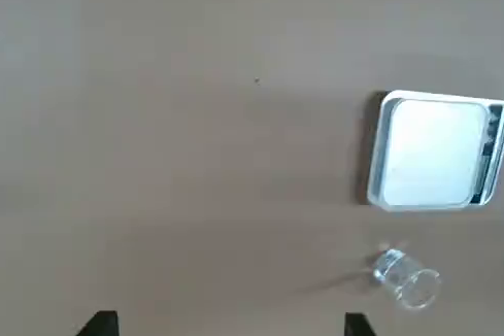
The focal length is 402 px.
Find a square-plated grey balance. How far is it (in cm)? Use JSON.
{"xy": [434, 150], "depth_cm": 50.4}
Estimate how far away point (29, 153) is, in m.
0.421
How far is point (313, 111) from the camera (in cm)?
48.8
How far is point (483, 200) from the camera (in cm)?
56.5
